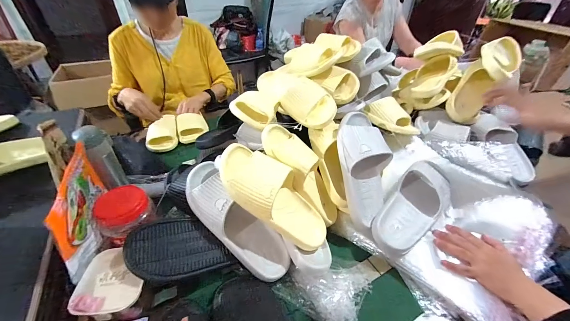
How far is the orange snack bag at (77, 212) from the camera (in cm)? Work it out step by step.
Edges: (82, 142), (72, 282)
True size parallel to the image plane ≈ 24.8 cm
Apparent size = sqrt((82 - 72)^2 + (282 - 142)^2) = 140 px
Focal length ≈ 240 px
Distance = focal length * true size / apparent size = 240 * 24.8 / 140 = 42.5 cm
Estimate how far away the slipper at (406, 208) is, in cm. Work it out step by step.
Edges: (375, 243), (443, 175)
True size parallel to the image plane ≈ 21.1 cm
Apparent size = sqrt((443 - 375)^2 + (243 - 175)^2) = 96 px
Distance = focal length * true size / apparent size = 240 * 21.1 / 96 = 52.8 cm
